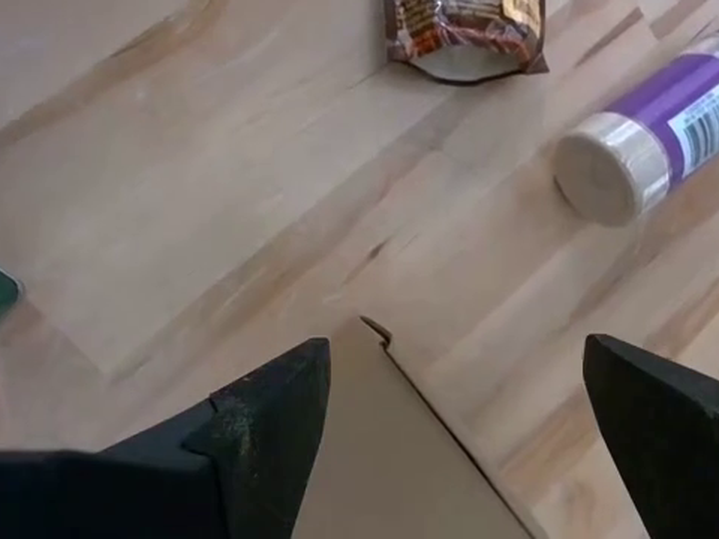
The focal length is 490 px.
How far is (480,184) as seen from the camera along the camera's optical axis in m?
0.21

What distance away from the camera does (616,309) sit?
231 mm

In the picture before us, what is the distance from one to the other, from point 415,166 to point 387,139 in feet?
0.06

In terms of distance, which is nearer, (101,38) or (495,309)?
(101,38)

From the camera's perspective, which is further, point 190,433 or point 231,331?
point 231,331

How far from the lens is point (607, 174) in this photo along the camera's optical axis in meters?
0.19

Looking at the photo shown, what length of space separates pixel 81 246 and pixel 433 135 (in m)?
0.14

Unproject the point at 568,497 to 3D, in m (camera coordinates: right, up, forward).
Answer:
(0.106, -0.116, 0.235)

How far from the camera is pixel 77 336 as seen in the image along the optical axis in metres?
0.19

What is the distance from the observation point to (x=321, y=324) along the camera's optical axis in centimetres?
20.7

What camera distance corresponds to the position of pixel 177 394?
0.20 metres

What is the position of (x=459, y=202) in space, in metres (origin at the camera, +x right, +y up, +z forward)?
(0.045, 0.030, 0.214)

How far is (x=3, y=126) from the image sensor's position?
0.18m

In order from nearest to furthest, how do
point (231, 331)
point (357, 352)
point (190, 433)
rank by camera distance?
1. point (190, 433)
2. point (357, 352)
3. point (231, 331)

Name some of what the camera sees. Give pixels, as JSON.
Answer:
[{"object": "flat cardboard square", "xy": [375, 451]}]

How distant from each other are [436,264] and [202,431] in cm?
15.9

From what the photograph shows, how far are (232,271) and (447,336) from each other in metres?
0.10

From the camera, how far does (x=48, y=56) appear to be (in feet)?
0.60
